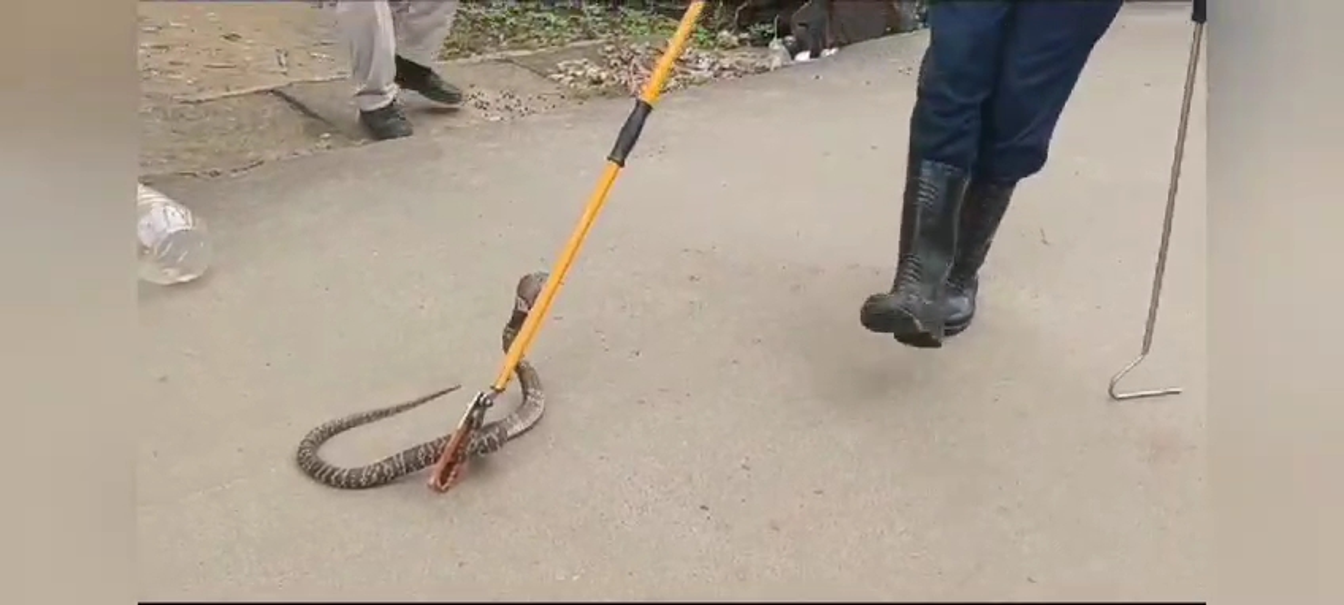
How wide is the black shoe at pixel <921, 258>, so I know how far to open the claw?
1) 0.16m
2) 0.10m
2)
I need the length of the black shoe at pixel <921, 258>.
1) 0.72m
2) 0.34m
2)
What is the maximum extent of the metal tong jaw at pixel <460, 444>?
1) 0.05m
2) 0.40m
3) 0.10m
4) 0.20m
4)
